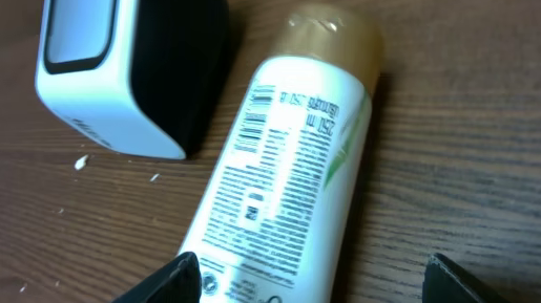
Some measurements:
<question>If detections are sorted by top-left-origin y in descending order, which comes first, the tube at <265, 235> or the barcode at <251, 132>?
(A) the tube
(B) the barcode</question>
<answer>A</answer>
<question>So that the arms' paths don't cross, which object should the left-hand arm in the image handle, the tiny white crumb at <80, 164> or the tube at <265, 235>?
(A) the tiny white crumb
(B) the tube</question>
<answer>A</answer>
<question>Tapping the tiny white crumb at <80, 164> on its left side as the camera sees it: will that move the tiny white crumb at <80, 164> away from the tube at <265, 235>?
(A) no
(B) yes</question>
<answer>A</answer>
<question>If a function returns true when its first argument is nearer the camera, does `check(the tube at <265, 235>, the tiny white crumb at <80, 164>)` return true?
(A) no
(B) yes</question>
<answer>B</answer>
